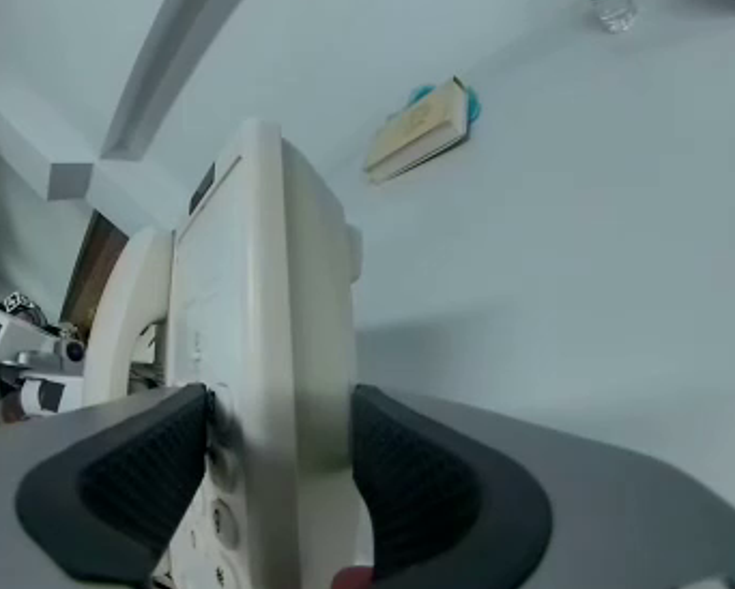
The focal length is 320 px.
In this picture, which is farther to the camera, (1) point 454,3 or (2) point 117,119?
(2) point 117,119

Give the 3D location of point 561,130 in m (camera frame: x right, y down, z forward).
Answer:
(0.266, -0.200, 0.381)

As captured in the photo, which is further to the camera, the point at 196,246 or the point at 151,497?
the point at 196,246

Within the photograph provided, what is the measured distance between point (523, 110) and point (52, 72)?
1.679 metres

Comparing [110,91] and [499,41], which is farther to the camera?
[110,91]

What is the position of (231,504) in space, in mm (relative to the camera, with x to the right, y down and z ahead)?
(-36, 63, 84)

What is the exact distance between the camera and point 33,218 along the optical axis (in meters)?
1.809

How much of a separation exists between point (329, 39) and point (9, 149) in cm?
169.4

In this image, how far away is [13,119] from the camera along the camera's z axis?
0.769 meters

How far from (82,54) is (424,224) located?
135.7cm

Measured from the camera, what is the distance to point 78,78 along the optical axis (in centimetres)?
76.5

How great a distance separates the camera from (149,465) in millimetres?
63

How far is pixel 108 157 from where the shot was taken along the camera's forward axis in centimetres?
112.4

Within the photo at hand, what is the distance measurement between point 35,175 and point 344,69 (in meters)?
1.600

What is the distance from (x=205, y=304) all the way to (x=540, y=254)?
31.9 cm

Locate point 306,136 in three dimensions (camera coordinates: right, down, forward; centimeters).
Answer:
(-19.1, -53.1, 99.8)

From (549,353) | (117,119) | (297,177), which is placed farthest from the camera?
(117,119)

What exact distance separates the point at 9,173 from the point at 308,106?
262.9cm

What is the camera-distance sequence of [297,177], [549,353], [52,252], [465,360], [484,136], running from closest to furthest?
[297,177] → [549,353] → [465,360] → [484,136] → [52,252]

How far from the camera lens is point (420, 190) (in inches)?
21.31

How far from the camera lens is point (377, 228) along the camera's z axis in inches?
22.22

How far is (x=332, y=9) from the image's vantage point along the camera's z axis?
2.216 feet

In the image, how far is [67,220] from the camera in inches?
66.81
